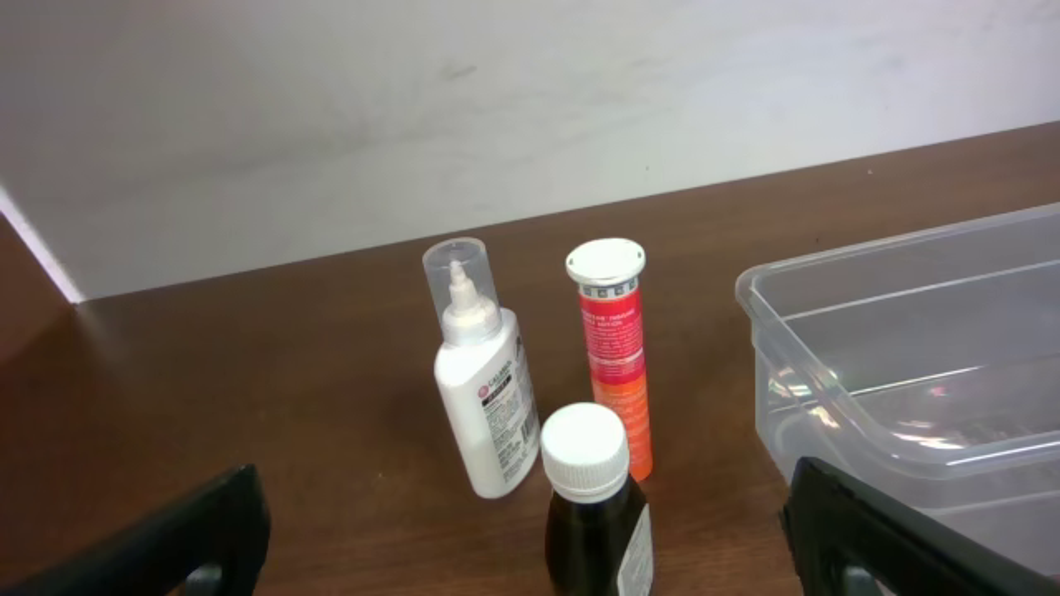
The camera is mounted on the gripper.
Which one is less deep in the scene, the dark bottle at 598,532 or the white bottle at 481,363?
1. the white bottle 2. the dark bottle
2
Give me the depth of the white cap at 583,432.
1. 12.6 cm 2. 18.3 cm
2
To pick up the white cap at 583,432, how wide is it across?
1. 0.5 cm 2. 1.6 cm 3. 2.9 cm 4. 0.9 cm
3
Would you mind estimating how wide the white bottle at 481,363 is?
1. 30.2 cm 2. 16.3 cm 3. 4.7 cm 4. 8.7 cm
3
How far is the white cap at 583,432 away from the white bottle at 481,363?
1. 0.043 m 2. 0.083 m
2
